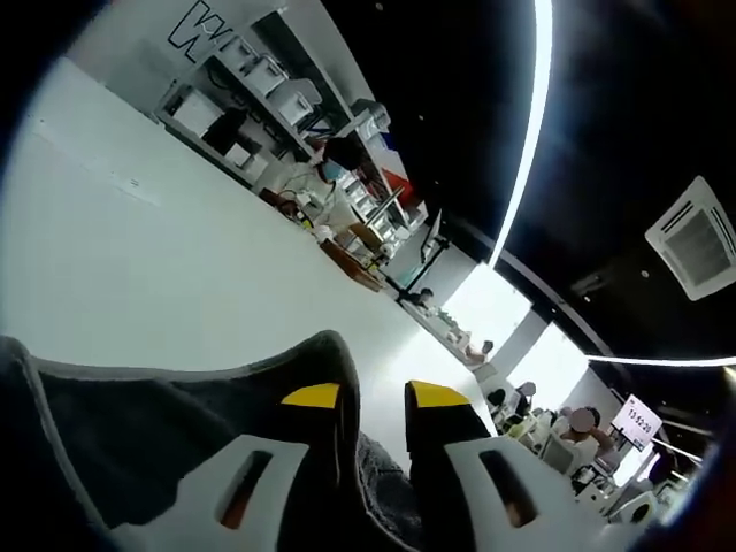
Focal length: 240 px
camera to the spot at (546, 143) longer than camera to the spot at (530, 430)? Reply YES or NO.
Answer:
NO.
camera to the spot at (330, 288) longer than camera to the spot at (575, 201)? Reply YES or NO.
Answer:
NO.
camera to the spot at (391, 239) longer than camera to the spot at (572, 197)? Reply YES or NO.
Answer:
YES.
